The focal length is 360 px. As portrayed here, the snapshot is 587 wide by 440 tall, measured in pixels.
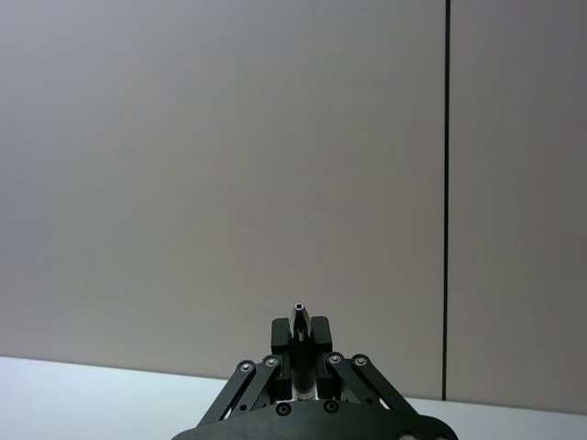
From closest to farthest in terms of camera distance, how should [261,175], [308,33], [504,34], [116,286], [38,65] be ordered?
[504,34] < [308,33] < [261,175] < [38,65] < [116,286]

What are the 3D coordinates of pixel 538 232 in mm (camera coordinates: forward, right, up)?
(347, 240, -12)

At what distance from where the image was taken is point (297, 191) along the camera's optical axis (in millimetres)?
405

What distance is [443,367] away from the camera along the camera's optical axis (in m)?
0.41

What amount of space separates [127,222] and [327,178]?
0.909 feet

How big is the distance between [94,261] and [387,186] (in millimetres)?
418

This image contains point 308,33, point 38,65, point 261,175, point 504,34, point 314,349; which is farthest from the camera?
point 38,65

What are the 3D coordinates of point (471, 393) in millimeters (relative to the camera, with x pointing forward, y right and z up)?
(414, 209, -201)

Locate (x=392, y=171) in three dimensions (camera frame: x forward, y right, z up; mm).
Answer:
(371, 103, 50)

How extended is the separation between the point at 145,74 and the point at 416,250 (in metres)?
0.36

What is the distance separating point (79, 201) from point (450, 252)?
0.47 m

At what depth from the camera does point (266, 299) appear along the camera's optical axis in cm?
45.5

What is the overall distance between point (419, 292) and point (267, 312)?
0.19m

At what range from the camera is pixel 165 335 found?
51.8 centimetres

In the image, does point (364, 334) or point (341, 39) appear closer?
point (341, 39)

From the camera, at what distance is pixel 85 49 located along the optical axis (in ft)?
1.39

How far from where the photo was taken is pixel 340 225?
15.81 inches

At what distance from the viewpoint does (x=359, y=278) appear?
16.25 inches

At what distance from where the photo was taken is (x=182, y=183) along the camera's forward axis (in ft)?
1.45

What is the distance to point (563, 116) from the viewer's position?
316mm

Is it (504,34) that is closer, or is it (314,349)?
(314,349)

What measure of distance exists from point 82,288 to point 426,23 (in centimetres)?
55.9

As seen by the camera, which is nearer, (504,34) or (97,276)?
(504,34)
